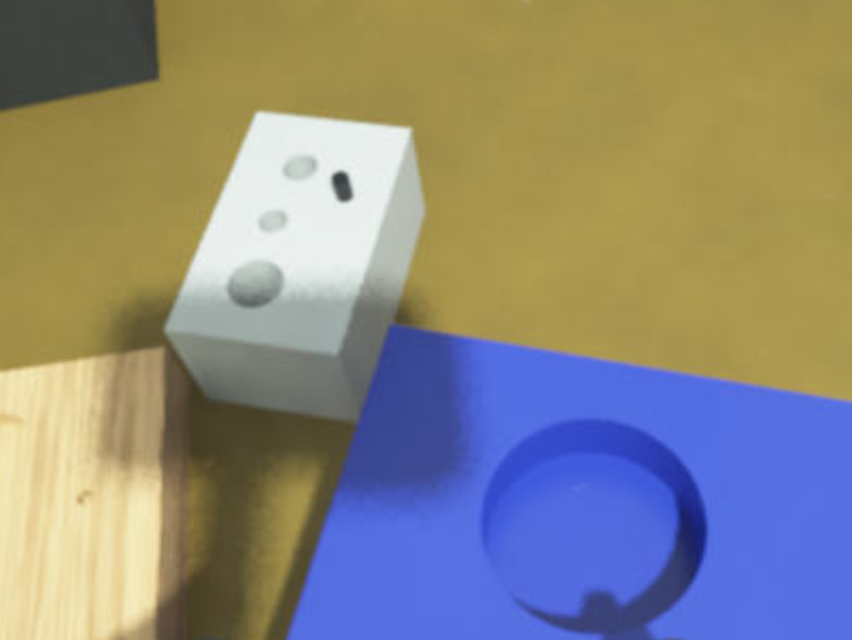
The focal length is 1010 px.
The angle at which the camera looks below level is 57°.
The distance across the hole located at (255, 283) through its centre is 0.016 m.
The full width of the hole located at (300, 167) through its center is 0.010 m.
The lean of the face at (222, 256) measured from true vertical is 90°.
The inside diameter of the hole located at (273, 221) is 0.009 m.
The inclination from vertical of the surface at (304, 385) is 0°.
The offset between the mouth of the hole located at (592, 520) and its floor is 0.017 m.
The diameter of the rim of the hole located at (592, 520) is 0.044 m.
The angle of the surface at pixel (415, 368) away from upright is 90°.
